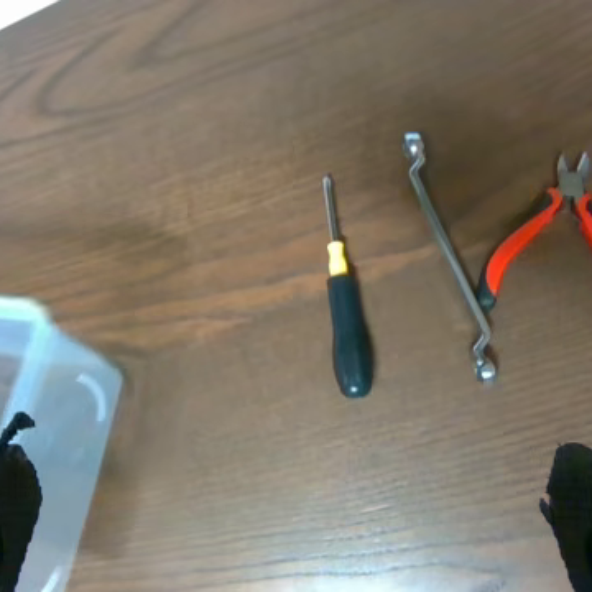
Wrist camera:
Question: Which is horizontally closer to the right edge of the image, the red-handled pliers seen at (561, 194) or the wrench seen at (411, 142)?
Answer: the red-handled pliers

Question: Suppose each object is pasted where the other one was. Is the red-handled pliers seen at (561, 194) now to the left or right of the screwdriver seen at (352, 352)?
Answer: left

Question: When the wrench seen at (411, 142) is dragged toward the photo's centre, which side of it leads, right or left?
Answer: left

